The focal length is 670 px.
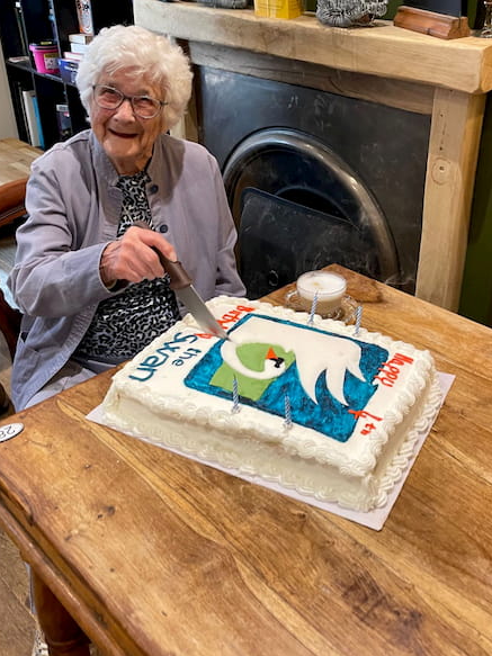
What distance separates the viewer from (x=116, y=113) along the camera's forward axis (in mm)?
1348

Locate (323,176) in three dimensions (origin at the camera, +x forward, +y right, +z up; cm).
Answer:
(193, 23, 45)

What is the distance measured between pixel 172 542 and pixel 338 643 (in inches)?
9.3

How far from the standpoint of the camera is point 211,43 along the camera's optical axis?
2.04 metres

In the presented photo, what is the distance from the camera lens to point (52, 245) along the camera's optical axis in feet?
4.28

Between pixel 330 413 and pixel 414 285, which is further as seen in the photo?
pixel 414 285

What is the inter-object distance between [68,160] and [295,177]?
2.79 feet

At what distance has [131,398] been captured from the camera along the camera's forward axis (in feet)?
3.41

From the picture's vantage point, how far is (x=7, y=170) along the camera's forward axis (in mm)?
3554

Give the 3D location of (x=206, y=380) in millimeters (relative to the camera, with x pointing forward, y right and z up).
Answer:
(1019, -59, -79)

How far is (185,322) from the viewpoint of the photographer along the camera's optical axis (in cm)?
119

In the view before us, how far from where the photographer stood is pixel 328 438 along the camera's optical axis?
90 cm

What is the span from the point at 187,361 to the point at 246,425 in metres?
0.19

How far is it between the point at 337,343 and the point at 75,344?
1.92 feet

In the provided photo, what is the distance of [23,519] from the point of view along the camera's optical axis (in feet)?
3.31

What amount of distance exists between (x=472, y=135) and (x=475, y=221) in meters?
0.23

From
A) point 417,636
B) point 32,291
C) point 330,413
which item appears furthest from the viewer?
point 32,291

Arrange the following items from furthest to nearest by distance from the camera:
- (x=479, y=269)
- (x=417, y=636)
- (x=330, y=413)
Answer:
(x=479, y=269) → (x=330, y=413) → (x=417, y=636)

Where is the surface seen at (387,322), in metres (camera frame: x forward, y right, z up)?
(1.30, 0.28, 0.01)

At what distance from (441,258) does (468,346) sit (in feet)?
1.70

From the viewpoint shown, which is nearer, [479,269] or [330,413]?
[330,413]

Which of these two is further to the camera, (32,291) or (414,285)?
(414,285)

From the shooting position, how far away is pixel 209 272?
1.53 m
